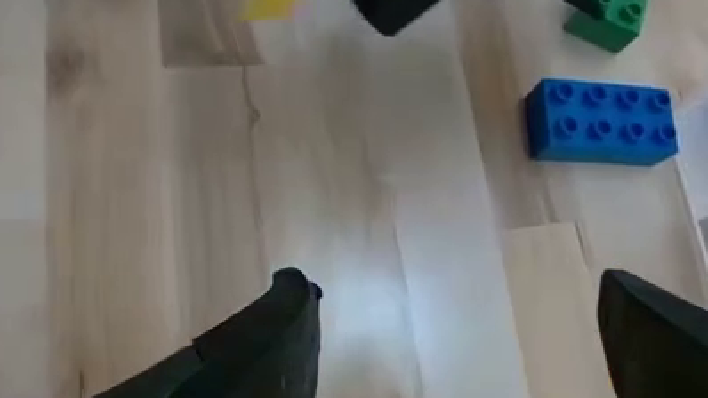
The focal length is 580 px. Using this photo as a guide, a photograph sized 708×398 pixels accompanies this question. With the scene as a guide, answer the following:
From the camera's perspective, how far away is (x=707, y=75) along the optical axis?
0.943ft

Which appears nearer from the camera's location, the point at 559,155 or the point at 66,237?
the point at 66,237

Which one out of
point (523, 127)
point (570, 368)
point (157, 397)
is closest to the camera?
point (157, 397)

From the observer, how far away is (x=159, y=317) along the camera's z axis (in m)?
0.218

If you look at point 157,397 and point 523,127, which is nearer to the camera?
point 157,397

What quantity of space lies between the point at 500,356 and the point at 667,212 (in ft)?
0.363

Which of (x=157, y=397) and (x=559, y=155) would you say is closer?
(x=157, y=397)

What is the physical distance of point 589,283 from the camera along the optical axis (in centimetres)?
24.6

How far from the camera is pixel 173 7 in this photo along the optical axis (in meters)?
0.255

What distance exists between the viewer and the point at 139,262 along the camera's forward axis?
22.3 centimetres

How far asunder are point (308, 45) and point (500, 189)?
107mm

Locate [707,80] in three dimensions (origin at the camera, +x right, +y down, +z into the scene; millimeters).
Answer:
(183, -62, 283)

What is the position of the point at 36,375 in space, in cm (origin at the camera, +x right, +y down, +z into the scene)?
(-10.9, 6.1, 20.7)

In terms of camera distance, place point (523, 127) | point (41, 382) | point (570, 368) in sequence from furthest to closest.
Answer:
point (523, 127) → point (570, 368) → point (41, 382)

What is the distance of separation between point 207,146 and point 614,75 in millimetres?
198

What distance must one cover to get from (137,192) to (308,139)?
70 mm

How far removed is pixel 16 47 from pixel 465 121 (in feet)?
0.614

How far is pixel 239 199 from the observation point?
0.235 metres

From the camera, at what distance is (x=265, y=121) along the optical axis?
24.6 centimetres

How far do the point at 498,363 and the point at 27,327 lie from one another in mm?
176

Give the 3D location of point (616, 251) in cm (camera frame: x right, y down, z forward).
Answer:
(11.9, 2.4, 25.2)

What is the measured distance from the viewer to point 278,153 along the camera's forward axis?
0.796ft

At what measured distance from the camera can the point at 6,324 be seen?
211 mm
